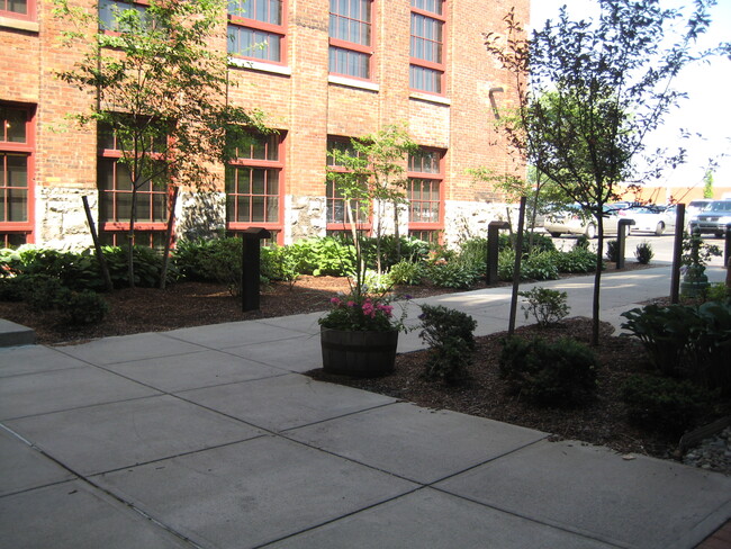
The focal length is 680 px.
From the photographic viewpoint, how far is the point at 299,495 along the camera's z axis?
3.90 metres

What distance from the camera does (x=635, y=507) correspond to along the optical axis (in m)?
3.76

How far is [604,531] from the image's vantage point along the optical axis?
11.4 ft

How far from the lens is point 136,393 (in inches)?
237

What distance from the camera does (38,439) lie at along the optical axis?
478 cm

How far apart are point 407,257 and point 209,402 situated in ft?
32.6

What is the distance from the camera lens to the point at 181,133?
10.8 meters

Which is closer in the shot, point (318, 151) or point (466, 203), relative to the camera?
point (318, 151)

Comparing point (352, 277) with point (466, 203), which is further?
point (466, 203)

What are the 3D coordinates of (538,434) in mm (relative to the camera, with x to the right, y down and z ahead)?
(1274, 1183, 5043)

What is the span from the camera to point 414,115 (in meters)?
17.3

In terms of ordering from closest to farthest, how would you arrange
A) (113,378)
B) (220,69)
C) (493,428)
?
1. (493,428)
2. (113,378)
3. (220,69)

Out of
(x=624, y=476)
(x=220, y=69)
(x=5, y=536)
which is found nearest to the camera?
(x=5, y=536)

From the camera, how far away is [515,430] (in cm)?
515

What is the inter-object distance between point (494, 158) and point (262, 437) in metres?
16.0

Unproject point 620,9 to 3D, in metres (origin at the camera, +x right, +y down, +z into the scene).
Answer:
(2.53, -2.63, 6.77)

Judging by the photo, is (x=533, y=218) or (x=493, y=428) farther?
(x=533, y=218)

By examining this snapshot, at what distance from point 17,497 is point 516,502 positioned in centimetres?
280

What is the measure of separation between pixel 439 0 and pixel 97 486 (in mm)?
16819

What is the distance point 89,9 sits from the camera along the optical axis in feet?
39.0

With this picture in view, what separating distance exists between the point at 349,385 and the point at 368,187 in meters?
8.78

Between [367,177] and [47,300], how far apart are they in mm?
6619

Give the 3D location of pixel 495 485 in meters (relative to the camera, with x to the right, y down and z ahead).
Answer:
(0.78, 1.26, 4.09)
